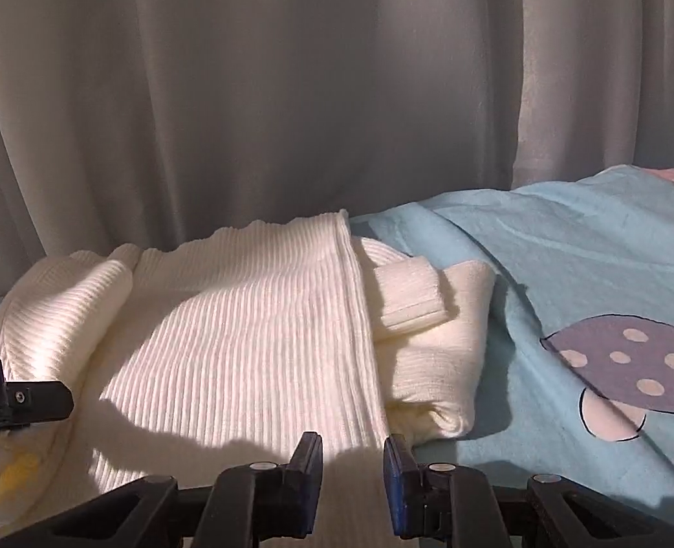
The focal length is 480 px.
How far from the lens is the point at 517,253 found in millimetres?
303

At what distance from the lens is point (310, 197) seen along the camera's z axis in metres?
0.48

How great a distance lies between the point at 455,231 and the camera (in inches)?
12.57

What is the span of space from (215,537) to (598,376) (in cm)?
19.8

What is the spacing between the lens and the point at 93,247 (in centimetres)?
46.1

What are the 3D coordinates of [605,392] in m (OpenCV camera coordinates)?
(0.124, 0.052, 0.192)

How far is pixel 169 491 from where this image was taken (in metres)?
0.08

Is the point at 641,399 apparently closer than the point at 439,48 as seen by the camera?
Yes

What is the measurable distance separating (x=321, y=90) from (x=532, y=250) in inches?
9.49

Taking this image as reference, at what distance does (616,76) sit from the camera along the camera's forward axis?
1.326 feet

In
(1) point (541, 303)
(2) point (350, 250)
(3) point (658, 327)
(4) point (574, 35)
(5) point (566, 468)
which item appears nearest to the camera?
(5) point (566, 468)

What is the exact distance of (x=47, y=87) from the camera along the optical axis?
364 mm

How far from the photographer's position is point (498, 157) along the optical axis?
0.47m

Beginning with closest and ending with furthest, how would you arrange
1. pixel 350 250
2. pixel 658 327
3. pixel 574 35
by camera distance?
pixel 658 327 → pixel 350 250 → pixel 574 35

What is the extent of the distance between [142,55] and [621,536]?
464mm

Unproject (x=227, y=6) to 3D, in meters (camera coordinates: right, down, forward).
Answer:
(-0.095, -0.234, 0.365)

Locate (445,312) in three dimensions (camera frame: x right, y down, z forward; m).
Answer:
(0.051, 0.018, 0.224)

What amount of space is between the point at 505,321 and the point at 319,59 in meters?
0.29

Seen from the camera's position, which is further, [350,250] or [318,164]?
[318,164]

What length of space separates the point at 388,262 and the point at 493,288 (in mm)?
65

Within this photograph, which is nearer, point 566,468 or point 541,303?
point 566,468

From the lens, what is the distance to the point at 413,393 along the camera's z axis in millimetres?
188

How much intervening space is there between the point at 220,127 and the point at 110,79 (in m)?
0.12
